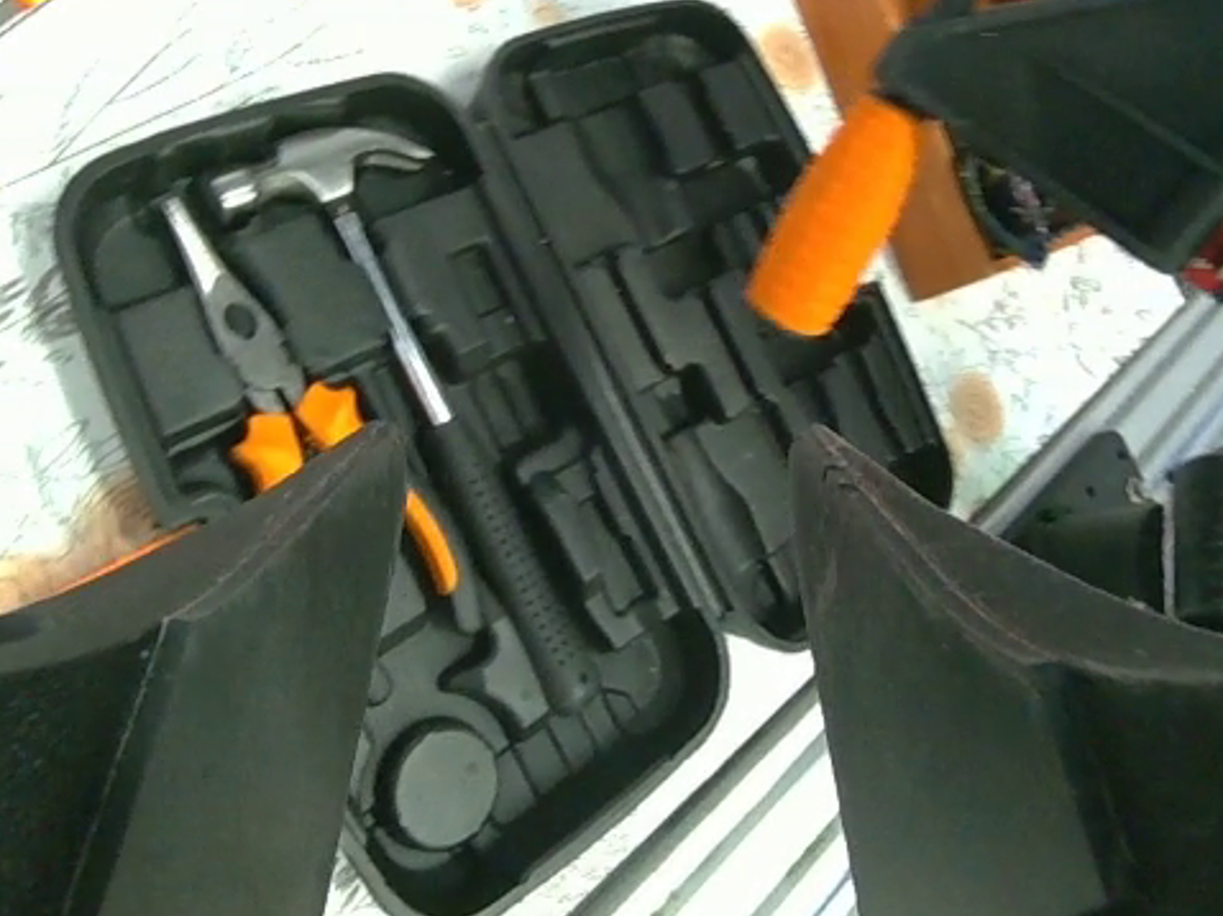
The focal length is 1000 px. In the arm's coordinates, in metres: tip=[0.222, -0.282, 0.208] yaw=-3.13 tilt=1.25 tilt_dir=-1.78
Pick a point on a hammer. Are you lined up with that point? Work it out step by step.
Hammer: pixel (344, 185)
Going straight down, the gripper lands at: (262, 546)
Offset right in the picture ≈ 0.007 m
Offset up in the picture ≈ 0.115 m
Picture right, in the arm's axes = (cos(yaw), sin(yaw)) = (cos(-3.13), sin(-3.13)) = (-1.000, -0.012)
Picture up, in the arm's axes = (-sin(yaw), cos(yaw)) = (0.012, -1.000)
Move = offset right × picture right + offset up × picture up = 0.007 × (-1.000, -0.012) + 0.115 × (0.012, -1.000) = (-0.006, -0.115) m
Target = tip + move = (0.222, -0.282) + (-0.006, -0.115) = (0.216, -0.397) m
Distance to move = √((-0.006)² + (-0.115)²) = 0.115 m
Lined up (within 0.02 m)? 0.115 ≥ 0.02, so no
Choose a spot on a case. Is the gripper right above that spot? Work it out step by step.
Case: pixel (638, 205)
Going straight down, the gripper lands at: (262, 546)
Offset right in the picture ≈ 0.130 m
Offset up in the picture ≈ 0.141 m
Picture right, in the arm's axes = (cos(yaw), sin(yaw)) = (cos(-3.13), sin(-3.13)) = (-1.000, -0.012)
Picture up, in the arm's axes = (-sin(yaw), cos(yaw)) = (0.012, -1.000)
Move = offset right × picture right + offset up × picture up = 0.130 × (-1.000, -0.012) + 0.141 × (0.012, -1.000) = (-0.128, -0.143) m
Target = tip + move = (0.222, -0.282) + (-0.128, -0.143) = (0.094, -0.425) m
Distance to move = √((-0.128)² + (-0.143)²) = 0.192 m
Lined up (within 0.02 m)? 0.192 ≥ 0.02, so no
